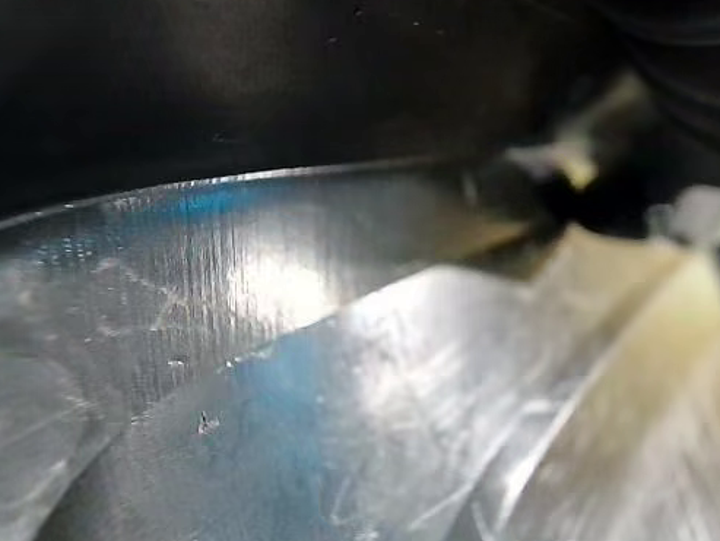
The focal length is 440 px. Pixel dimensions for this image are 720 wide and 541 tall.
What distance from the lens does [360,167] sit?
0.076 metres

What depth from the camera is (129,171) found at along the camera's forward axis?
0.061m

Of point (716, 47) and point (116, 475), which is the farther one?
point (116, 475)

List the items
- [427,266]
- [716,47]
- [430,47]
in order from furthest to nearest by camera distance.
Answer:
1. [427,266]
2. [430,47]
3. [716,47]

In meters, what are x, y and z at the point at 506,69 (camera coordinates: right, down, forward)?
(0.022, -0.030, 0.064)

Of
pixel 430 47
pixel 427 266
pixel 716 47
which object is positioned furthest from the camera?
pixel 427 266

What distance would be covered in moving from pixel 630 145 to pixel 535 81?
2.3 centimetres

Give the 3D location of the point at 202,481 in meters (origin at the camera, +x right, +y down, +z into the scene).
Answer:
(-0.022, 0.030, 0.065)

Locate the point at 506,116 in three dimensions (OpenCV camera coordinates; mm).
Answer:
(25, -26, 74)

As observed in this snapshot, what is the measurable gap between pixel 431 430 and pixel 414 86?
0.211 ft

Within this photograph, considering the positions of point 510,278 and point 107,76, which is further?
point 510,278

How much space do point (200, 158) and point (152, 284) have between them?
0.062 feet

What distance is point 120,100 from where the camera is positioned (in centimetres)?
5.4

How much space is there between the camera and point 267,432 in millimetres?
73

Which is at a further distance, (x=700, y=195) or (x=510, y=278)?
(x=510, y=278)

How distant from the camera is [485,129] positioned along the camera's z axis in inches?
2.99

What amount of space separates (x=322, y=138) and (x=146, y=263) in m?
0.031

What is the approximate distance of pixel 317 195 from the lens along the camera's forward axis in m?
0.076

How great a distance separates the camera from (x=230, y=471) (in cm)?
6.8

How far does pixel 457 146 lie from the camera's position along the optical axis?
0.256 ft

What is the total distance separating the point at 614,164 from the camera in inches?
3.23

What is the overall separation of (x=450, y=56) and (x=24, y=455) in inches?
2.93

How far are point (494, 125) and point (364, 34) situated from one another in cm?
3.1
